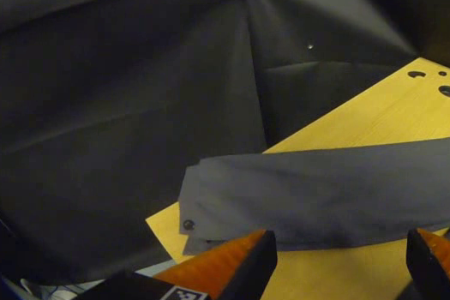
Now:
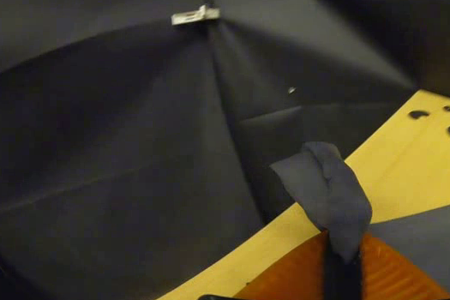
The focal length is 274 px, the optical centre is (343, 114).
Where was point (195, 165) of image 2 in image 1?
[218, 106]
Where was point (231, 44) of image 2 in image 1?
[264, 4]
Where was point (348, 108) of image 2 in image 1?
[356, 68]
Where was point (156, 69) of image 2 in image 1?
[198, 19]
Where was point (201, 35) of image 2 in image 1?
out of view
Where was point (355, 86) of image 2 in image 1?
[364, 49]
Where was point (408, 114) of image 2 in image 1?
[407, 73]
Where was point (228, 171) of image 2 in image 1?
[245, 114]
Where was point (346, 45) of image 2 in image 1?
[361, 14]
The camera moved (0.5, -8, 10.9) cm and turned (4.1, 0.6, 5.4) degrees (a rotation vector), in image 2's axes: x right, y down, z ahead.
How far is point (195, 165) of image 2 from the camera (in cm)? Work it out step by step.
In image 1: (218, 106)
Lens distortion: too large to triangulate
Estimated depth ≈ 56.3 cm
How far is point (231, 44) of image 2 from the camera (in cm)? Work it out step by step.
In image 1: (264, 4)
Lens distortion: too large to triangulate
Estimated depth ≈ 55.4 cm
